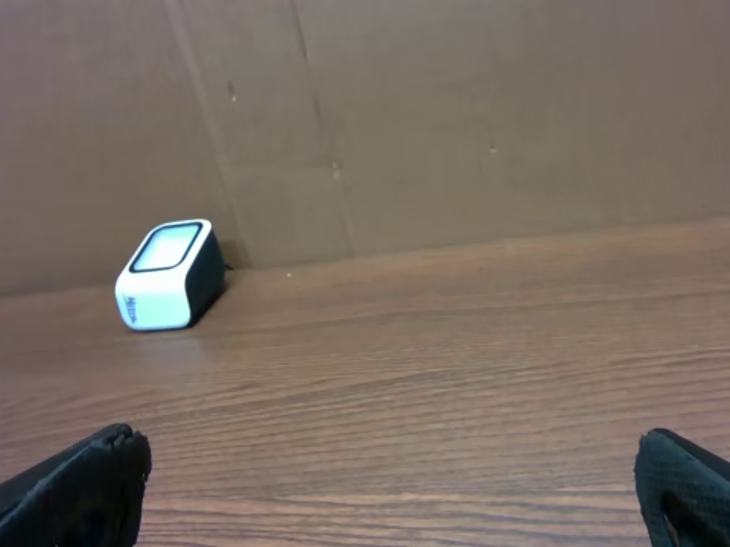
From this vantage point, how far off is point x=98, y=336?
About 60.2 cm from the camera.
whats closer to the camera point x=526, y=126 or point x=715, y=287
Point x=715, y=287 sits closer.
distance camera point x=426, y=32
Approximately 52.6 cm.
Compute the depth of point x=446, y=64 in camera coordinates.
It's about 53.7 cm away.
